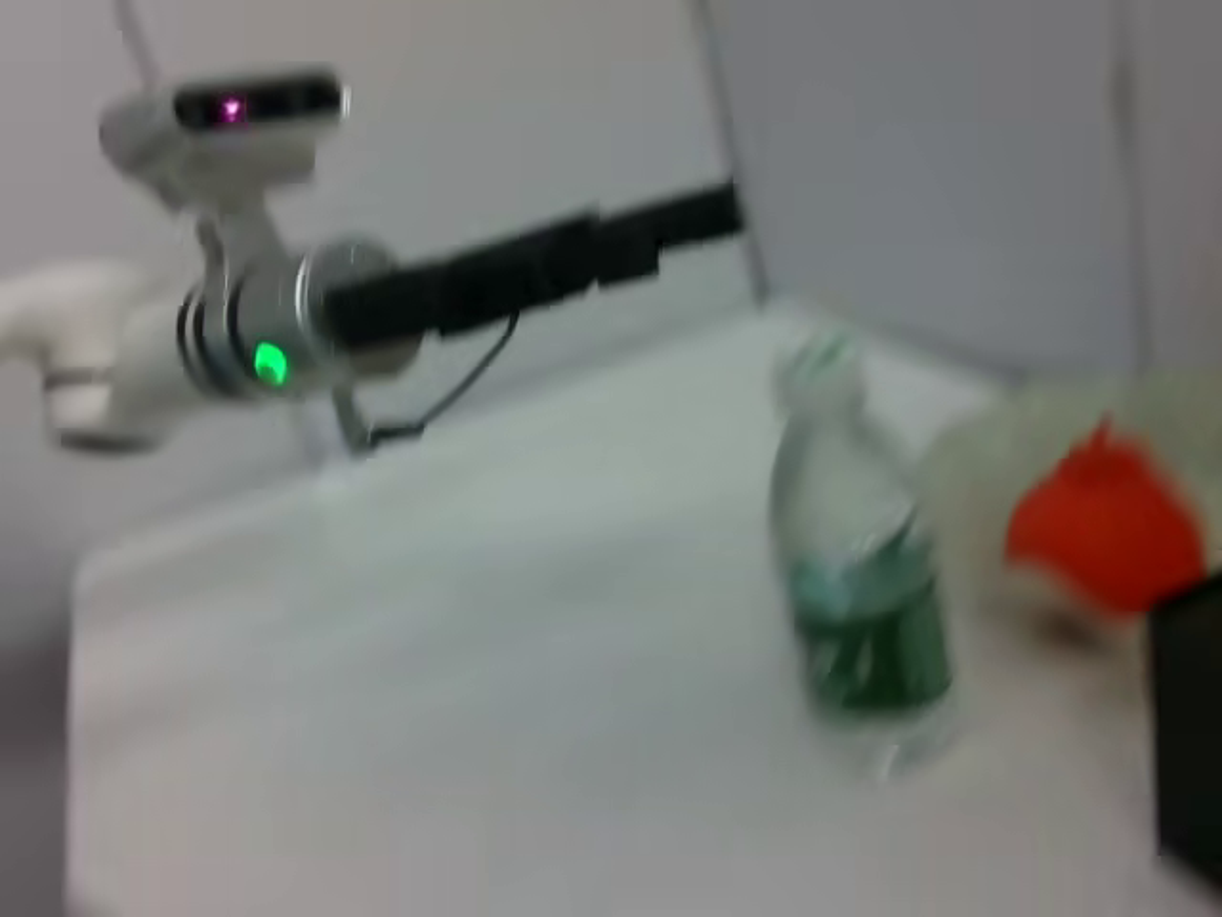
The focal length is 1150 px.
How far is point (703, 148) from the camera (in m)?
0.931
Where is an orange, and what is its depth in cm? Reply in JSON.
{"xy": [1104, 526], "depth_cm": 49.0}
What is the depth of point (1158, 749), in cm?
37.7
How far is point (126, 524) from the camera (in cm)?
84.2
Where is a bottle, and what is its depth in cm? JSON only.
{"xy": [860, 574], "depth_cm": 42.6}
